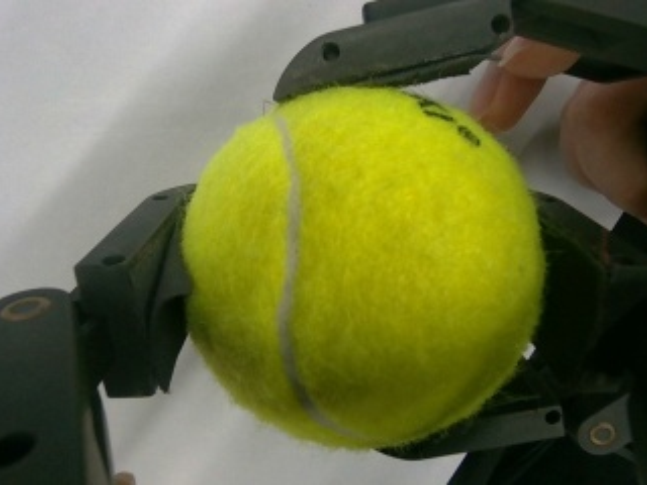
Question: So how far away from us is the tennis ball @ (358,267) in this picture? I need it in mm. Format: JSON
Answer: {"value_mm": 60}

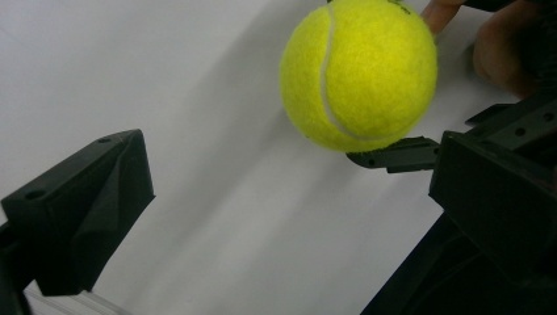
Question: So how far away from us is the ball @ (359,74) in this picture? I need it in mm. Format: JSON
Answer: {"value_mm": 99}

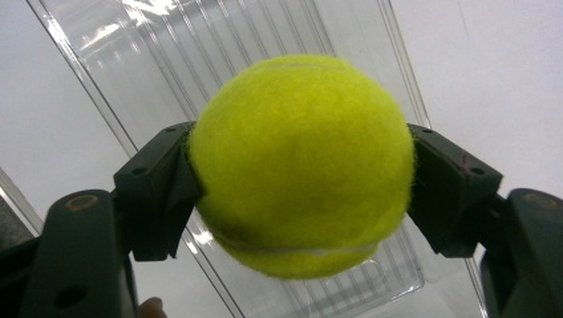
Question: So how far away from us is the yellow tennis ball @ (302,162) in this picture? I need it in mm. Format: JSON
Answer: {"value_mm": 58}

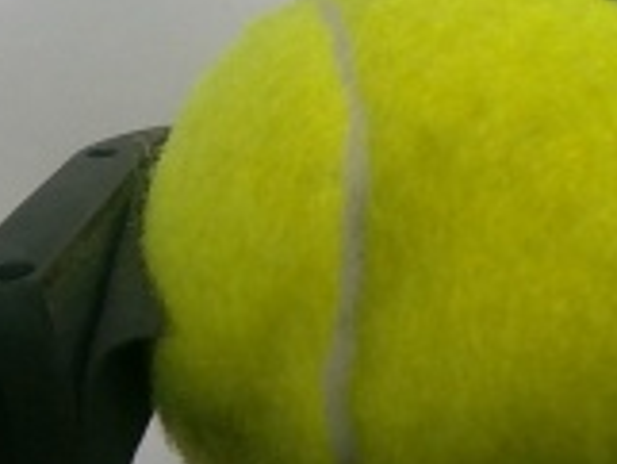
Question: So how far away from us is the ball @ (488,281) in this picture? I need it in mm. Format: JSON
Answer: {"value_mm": 54}

